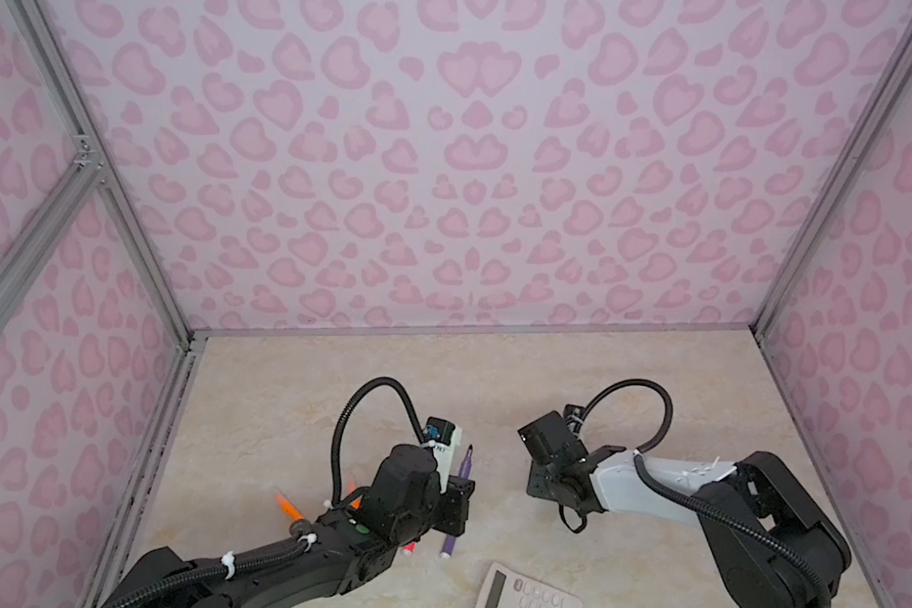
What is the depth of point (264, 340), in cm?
122.7
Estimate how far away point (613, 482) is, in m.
0.69
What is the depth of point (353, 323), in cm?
126.2
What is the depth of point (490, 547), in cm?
93.9
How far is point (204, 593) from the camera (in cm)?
47.6
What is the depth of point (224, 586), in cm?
48.5
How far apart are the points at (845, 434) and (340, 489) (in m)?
0.88
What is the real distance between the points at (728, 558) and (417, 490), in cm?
32.0
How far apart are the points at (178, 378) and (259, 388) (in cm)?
18.1
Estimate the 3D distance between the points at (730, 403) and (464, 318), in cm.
53.0
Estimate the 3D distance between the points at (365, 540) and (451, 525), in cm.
16.7
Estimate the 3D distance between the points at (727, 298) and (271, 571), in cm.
105.3
